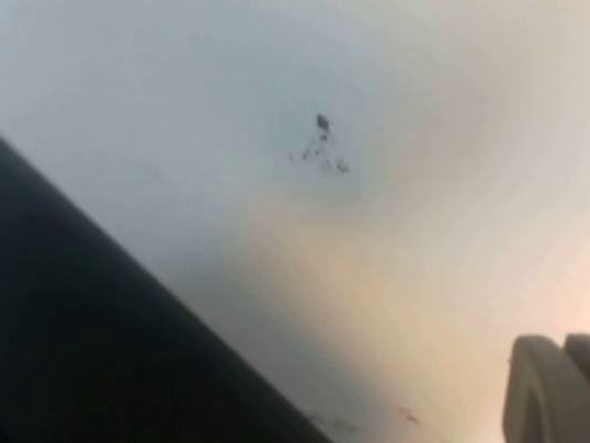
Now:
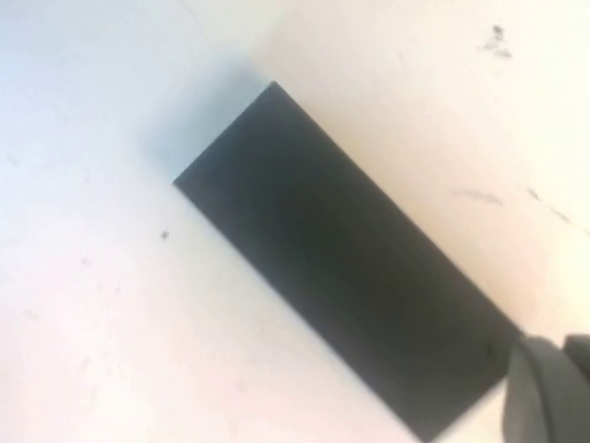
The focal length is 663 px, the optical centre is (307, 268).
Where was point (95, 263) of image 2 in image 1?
out of view
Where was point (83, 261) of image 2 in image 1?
out of view
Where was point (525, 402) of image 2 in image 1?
on the gripper
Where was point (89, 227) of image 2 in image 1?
out of view
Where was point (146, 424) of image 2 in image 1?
out of view
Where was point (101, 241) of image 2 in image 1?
out of view
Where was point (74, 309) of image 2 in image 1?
out of view
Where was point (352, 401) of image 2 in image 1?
out of view
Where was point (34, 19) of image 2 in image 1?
out of view
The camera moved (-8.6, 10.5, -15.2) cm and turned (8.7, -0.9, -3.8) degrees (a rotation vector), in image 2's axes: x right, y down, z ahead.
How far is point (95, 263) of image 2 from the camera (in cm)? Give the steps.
Match in image 1: out of view, so can't triangulate
Depth by eye ≈ 37.7 cm
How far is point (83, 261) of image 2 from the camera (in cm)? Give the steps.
Match in image 1: out of view, so can't triangulate
Depth by eye ≈ 37.8 cm
